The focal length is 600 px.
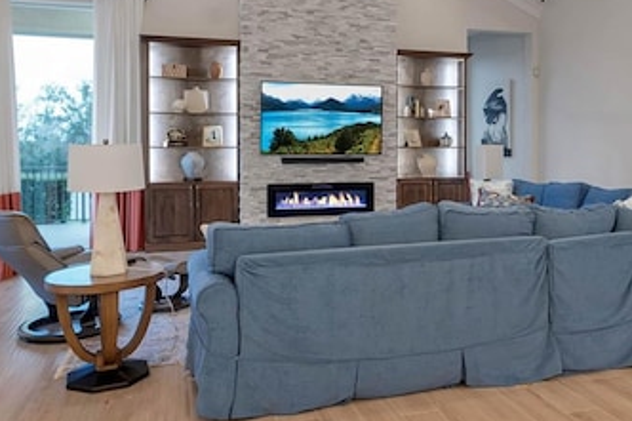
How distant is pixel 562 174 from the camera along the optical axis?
27.5ft

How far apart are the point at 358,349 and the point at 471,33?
7.16m

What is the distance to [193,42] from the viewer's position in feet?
24.6

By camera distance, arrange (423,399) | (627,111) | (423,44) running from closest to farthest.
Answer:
(423,399), (627,111), (423,44)

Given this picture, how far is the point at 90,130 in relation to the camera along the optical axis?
7.86 meters

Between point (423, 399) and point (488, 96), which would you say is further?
point (488, 96)

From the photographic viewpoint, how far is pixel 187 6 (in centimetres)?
767

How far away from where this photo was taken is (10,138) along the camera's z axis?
6.01m

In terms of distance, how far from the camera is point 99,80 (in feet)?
23.7

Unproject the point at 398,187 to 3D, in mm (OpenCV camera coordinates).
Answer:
(1171, -332, 8287)

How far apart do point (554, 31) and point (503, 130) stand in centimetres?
177

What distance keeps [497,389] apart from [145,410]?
186 centimetres

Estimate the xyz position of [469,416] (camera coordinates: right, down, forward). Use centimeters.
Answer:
(76, 101, 300)

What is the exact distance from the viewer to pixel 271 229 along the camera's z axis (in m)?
3.16

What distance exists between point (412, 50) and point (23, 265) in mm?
5801

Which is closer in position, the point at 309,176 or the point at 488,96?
the point at 309,176

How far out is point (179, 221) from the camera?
7554 millimetres

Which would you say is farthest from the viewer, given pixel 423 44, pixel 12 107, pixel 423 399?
pixel 423 44

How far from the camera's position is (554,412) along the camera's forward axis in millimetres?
3013

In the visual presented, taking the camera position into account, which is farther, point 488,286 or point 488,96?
point 488,96

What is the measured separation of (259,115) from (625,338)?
5.24 m

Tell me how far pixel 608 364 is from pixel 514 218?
1.04 meters

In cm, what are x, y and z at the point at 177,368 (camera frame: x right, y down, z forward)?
(-81, 93, 374)
